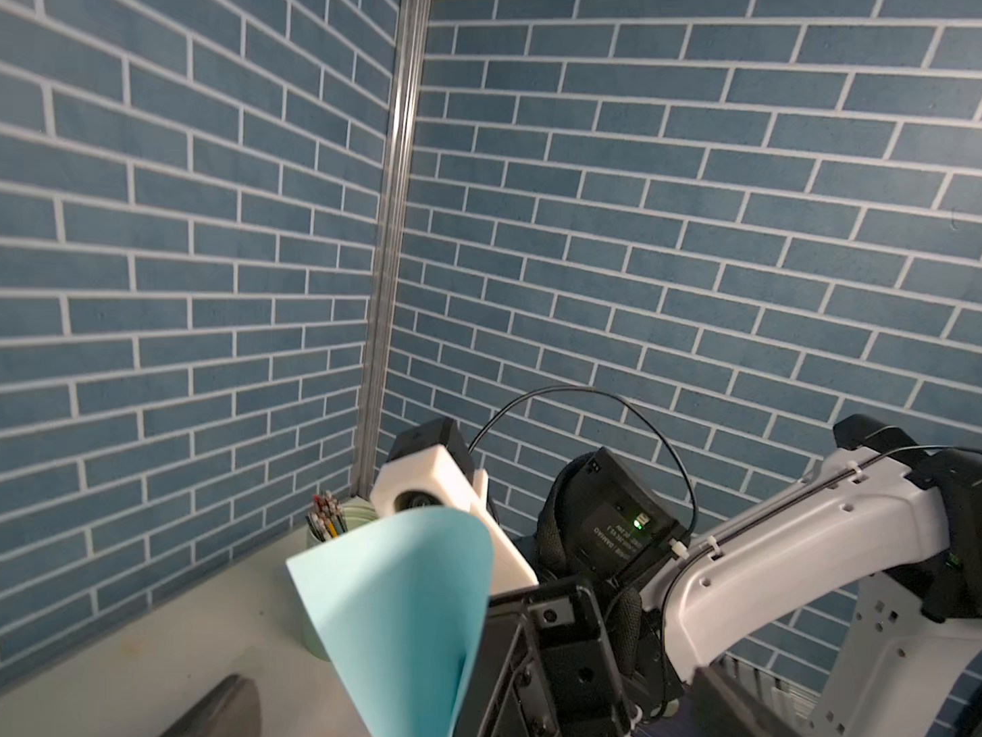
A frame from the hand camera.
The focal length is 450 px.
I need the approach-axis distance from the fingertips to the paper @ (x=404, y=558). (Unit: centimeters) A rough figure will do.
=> 5
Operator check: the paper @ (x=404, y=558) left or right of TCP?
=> left
